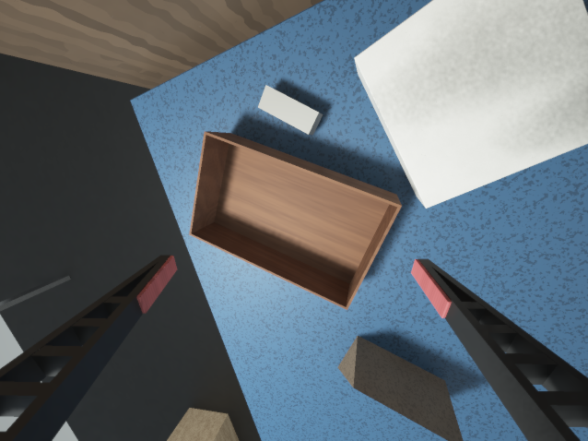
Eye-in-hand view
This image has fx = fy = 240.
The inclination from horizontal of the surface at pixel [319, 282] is 90 degrees.
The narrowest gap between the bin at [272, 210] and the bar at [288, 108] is 31 millimeters.
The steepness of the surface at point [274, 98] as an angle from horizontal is 0 degrees.
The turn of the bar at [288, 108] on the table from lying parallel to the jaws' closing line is 26 degrees.
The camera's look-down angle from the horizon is 65 degrees.
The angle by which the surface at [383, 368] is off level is 90 degrees.
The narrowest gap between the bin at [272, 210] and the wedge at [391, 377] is 84 millimeters.
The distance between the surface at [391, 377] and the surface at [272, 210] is 265 millimeters.
